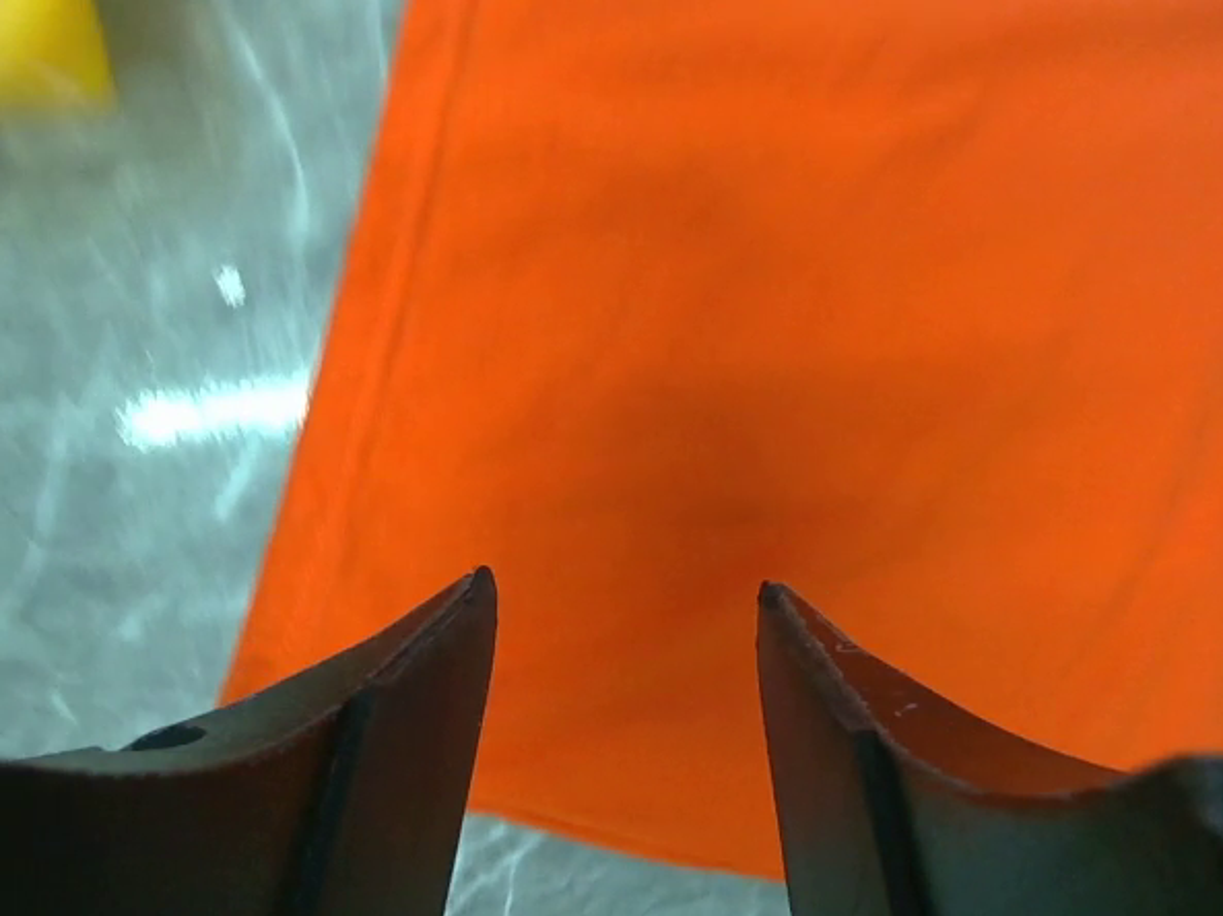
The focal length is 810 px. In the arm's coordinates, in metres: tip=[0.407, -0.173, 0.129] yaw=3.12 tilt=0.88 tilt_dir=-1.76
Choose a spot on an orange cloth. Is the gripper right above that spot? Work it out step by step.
Orange cloth: pixel (904, 310)
Going straight down, the gripper lands at: (571, 551)
Gap right in the image ≈ 0.105 m
Gap up in the image ≈ 0.078 m
Image right, in the arm's axes = (cos(yaw), sin(yaw)) = (cos(3.12), sin(3.12)) = (-1.000, 0.022)
Image up, in the arm's axes = (-sin(yaw), cos(yaw)) = (-0.022, -1.000)
Move = gap right · image right + gap up · image up = 0.105 · (-1.000, 0.022) + 0.078 · (-0.022, -1.000) = (-0.107, -0.076) m
Goal = tip + move = (0.407, -0.173) + (-0.107, -0.076) = (0.300, -0.249) m
Distance to move = √((-0.107)² + (-0.076)²) = 0.131 m
Lined up (within 0.02 m)? 0.131 ≥ 0.02, so no
